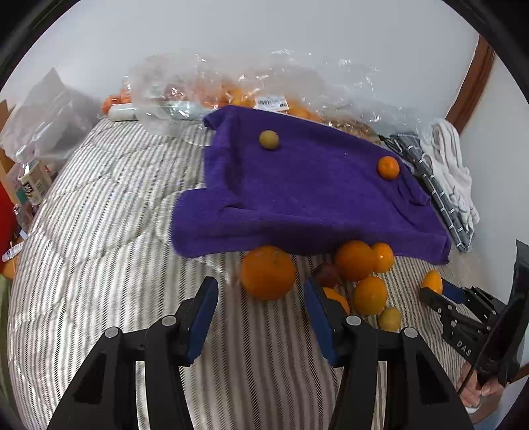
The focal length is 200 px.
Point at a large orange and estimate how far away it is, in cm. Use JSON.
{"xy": [267, 272], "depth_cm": 13.4}
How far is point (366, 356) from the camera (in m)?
0.05
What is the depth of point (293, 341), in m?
0.14
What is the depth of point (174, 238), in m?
0.14
